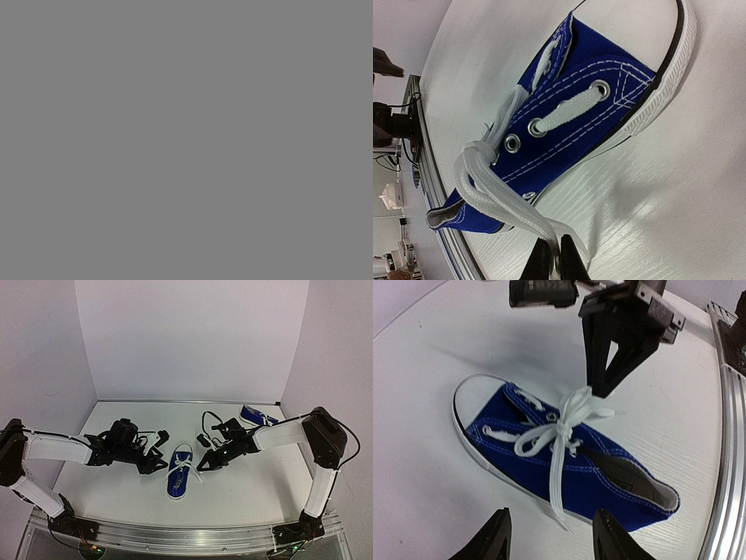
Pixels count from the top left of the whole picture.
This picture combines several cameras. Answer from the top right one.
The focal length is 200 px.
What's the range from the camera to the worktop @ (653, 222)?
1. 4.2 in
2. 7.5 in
1. 4.2 in
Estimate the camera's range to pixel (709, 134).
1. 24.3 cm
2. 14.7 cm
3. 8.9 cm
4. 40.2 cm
3. 8.9 cm
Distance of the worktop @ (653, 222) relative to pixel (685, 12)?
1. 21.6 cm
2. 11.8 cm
2. 11.8 cm
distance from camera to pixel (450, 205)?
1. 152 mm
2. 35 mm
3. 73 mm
1. 152 mm
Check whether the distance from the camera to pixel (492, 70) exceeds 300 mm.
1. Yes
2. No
2. No
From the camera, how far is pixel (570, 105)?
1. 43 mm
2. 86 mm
2. 86 mm
